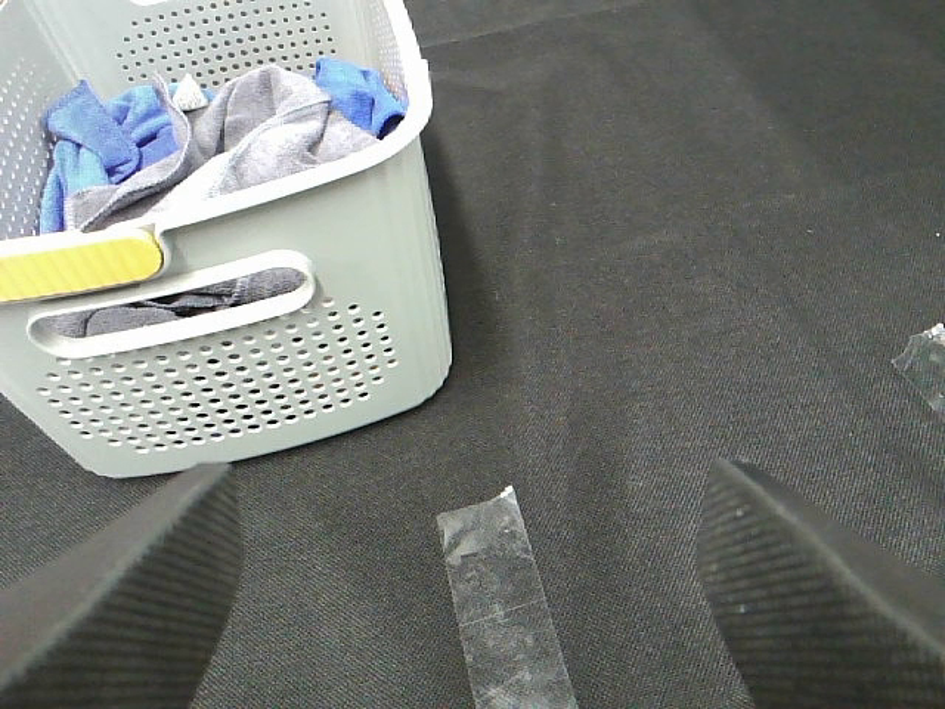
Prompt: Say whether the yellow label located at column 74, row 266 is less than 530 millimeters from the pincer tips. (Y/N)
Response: Y

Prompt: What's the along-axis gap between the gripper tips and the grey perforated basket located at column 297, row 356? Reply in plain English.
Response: About 235 millimeters.

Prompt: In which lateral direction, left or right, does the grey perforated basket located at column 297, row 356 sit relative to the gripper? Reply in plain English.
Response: I'd say left.

